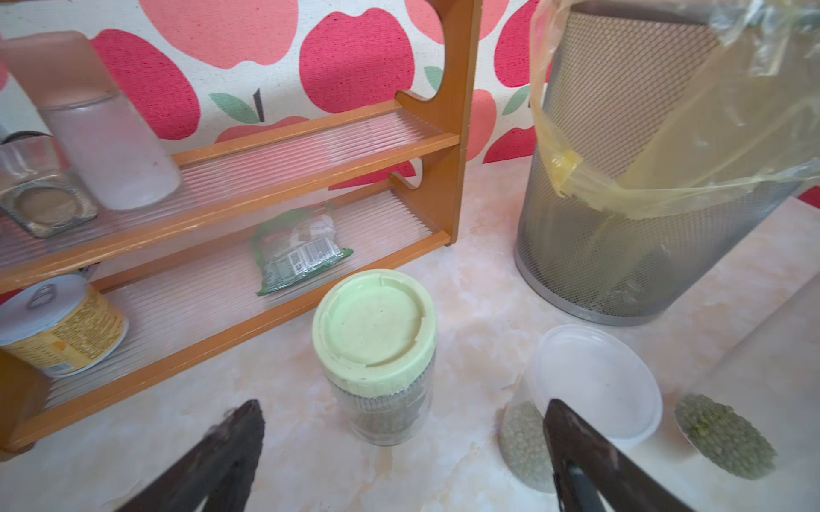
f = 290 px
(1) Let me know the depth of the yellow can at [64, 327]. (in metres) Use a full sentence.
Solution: From where the picture was taken, the yellow can at [64, 327] is about 0.268 metres away.
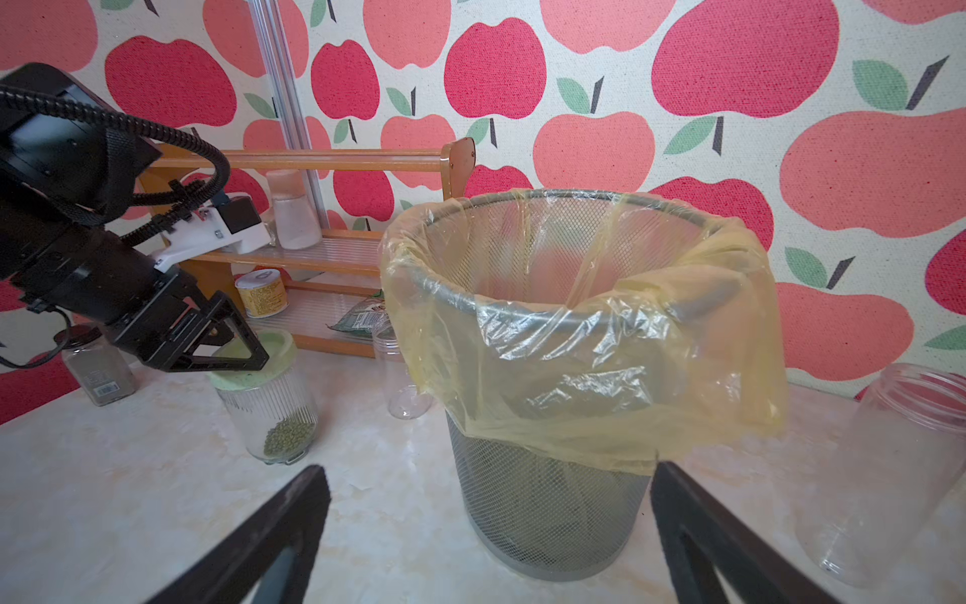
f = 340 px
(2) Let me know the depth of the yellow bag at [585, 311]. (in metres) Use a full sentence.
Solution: From where the picture was taken, the yellow bag at [585, 311] is about 0.151 metres away.
